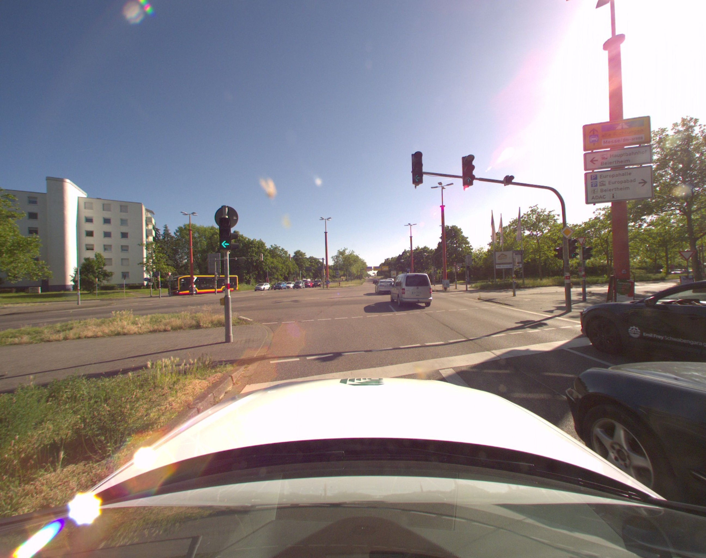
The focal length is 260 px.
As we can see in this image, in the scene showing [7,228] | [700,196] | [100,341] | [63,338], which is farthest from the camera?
[7,228]

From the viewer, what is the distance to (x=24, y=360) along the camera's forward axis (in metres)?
5.77

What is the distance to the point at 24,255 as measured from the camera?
35.0 metres

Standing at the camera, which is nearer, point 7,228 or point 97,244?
point 7,228

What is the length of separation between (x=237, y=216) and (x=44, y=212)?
70942mm

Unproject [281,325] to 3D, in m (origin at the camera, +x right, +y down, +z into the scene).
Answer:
(-2.72, 1.68, 9.40)

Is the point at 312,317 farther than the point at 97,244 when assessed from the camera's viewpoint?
No

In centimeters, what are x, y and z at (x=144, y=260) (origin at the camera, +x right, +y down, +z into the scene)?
(-4748, -378, 5872)

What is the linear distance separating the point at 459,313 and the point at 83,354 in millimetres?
11887

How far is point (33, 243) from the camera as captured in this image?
3545 centimetres

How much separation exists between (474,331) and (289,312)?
8.49 meters

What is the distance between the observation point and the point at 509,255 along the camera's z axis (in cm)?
3394

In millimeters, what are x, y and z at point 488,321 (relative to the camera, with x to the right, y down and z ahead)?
(4528, 1517, 9166)

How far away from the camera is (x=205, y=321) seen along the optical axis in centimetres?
957

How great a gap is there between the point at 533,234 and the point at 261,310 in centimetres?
3684

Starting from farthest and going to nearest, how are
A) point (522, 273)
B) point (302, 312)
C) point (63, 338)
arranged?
point (522, 273), point (302, 312), point (63, 338)

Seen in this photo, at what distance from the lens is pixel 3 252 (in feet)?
113

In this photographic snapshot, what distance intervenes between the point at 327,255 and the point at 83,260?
4883 centimetres

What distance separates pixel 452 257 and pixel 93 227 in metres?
79.2

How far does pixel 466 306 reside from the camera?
14126 mm

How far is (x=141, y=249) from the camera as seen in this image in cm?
5688

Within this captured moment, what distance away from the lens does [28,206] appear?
160ft
